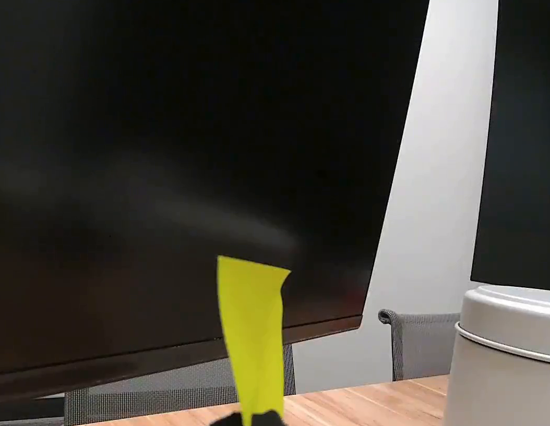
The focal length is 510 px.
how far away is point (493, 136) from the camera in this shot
62 inches

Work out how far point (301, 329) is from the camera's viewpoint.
15 inches

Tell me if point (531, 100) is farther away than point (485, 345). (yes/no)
yes

